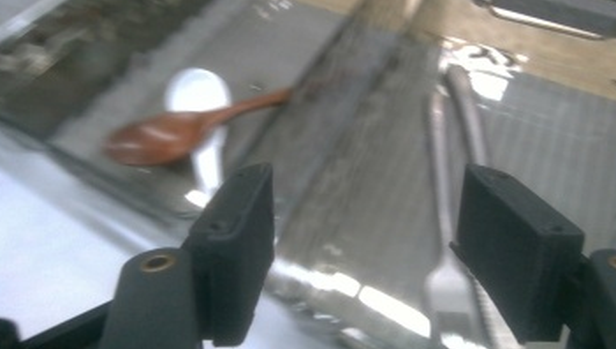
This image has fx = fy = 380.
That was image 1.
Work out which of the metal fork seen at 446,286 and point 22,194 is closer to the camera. The nearer one is the metal fork seen at 446,286.
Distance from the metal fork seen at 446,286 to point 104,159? Roughly 9.7 inches in a straight line.
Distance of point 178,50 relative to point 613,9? Close to 12.9 inches.
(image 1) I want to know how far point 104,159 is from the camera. Somewhere near 11.2 inches.
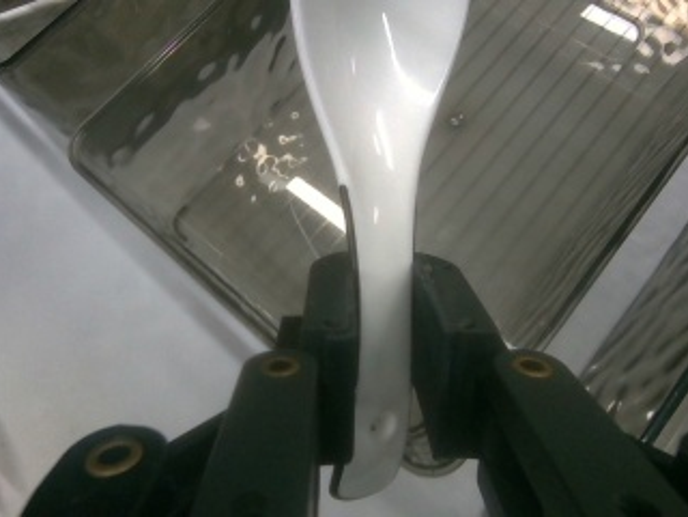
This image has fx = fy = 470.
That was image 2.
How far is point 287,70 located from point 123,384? 6.4 inches
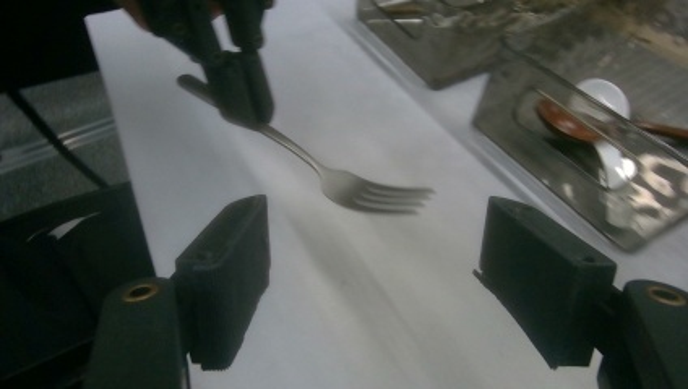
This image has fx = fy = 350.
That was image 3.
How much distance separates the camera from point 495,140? I'd estimate 11.0 inches.
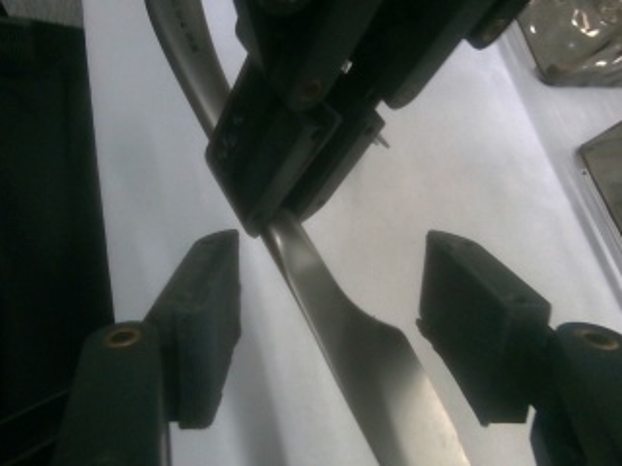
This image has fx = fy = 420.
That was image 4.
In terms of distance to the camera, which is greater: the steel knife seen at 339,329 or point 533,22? Looks like point 533,22.
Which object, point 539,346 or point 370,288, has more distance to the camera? It's point 370,288.
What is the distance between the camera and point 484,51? The depth is 10.5 inches.
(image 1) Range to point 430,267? Somewhere near 8.5 inches.
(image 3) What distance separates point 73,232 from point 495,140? 16.0 inches
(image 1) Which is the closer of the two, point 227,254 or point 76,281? Point 227,254 is nearer the lens.
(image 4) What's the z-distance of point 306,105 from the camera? Depth: 3.1 inches.
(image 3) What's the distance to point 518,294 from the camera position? I'd estimate 3.4 inches.
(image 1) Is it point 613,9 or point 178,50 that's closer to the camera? Point 613,9 is nearer the lens.
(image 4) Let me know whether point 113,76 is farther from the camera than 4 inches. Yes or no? Yes.
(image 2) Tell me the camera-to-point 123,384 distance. Maybe 8.1 inches.
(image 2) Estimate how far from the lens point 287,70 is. That's 8.7 inches.
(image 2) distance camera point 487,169 About 8.6 inches.
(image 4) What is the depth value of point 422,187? Estimated at 8.4 inches.
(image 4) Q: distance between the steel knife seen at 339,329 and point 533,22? Estimated: 10.4 inches.
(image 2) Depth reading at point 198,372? The camera is 8.0 inches from point 198,372.
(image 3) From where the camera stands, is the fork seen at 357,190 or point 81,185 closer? The fork seen at 357,190 is closer.
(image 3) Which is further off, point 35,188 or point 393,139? That would be point 35,188.
